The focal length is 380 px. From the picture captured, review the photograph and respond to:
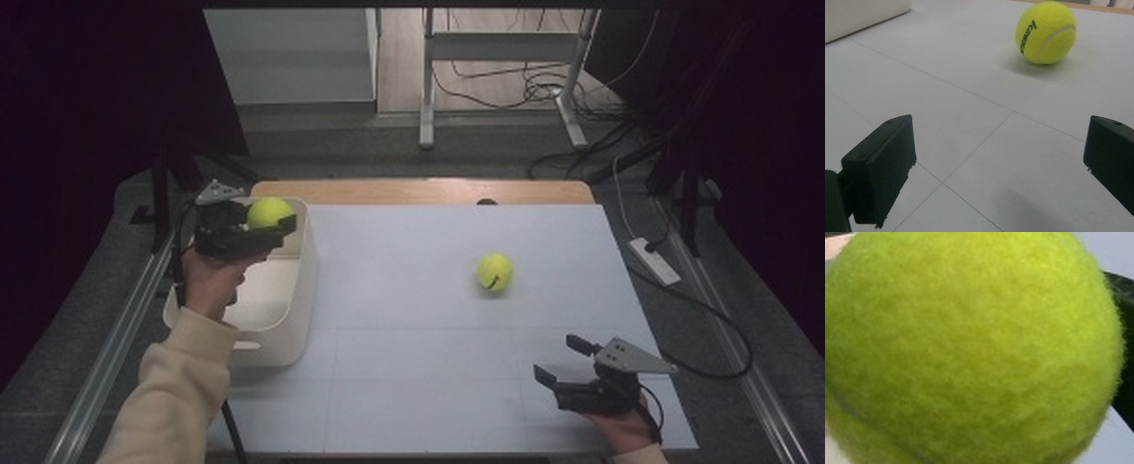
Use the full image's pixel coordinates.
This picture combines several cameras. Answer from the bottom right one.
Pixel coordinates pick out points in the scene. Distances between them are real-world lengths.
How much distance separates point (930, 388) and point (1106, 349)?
0.100 feet

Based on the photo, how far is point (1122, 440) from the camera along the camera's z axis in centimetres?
32.7

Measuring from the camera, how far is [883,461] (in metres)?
0.061

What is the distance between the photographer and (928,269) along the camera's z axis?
0.051m

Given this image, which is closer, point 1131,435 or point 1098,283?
point 1098,283

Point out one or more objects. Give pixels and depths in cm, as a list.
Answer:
- ball (963, 339): 5.1 cm

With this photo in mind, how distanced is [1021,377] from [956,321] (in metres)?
0.012

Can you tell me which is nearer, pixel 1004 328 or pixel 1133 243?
pixel 1004 328

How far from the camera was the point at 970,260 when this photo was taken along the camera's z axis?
52 mm

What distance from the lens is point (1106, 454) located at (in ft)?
1.036

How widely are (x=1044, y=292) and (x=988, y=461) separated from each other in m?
0.025

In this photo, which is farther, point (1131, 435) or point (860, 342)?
point (1131, 435)

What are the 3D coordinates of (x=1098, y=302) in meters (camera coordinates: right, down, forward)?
(0.019, -0.007, 0.063)

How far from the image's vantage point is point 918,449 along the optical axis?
55 mm

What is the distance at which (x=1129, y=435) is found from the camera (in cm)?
33.1

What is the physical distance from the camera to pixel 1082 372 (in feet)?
0.193

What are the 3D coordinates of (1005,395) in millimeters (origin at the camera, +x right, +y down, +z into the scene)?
(3, 6, 52)

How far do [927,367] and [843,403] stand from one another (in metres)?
0.017
